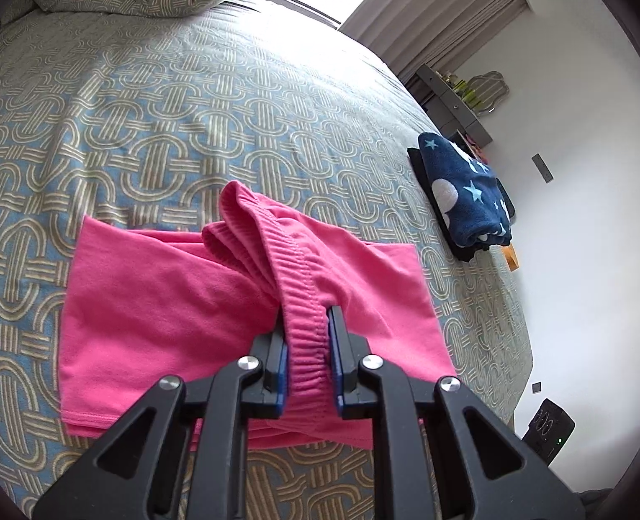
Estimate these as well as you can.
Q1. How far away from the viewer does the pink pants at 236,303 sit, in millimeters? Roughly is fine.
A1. 155 millimetres or so.

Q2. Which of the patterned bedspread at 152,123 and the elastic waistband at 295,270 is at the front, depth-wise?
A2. The elastic waistband, by the look of it.

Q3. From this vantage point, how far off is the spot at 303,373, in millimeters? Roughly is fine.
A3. About 96 millimetres from the camera.

